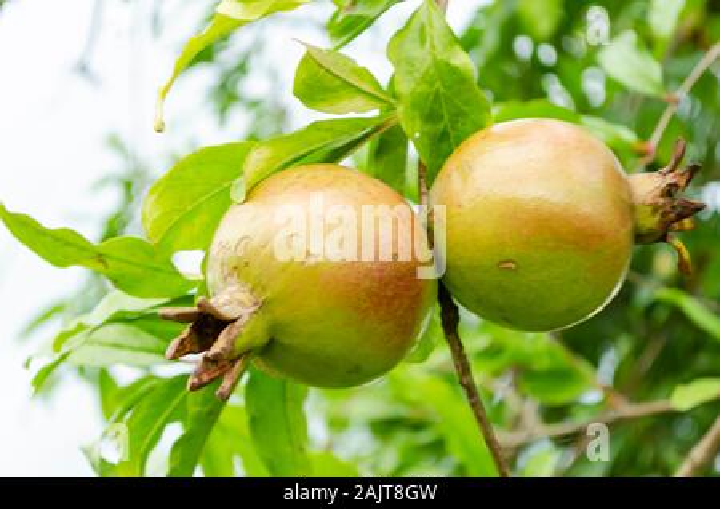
Width across the unripe pomegranate at pixel x=308, y=284, please. [cm] 7.2
